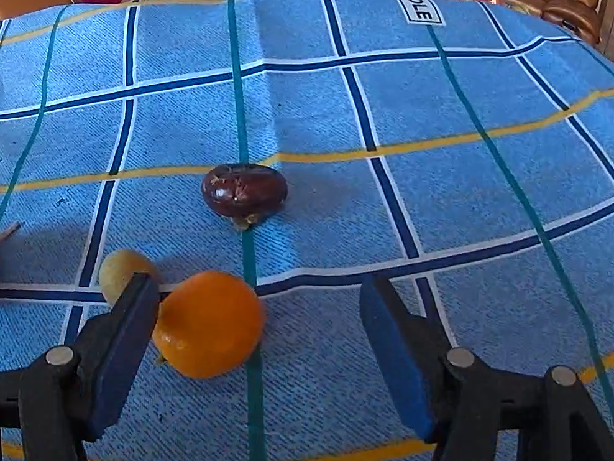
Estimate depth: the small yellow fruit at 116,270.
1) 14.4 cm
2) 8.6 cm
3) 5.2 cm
1
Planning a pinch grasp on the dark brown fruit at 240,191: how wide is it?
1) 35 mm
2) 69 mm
1
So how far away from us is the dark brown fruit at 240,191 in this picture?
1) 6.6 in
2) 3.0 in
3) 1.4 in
1
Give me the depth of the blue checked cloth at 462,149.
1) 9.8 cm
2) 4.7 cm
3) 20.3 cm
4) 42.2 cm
3
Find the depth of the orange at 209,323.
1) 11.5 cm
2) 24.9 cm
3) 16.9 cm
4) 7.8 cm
1
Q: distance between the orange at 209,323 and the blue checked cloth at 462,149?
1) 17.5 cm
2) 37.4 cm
1
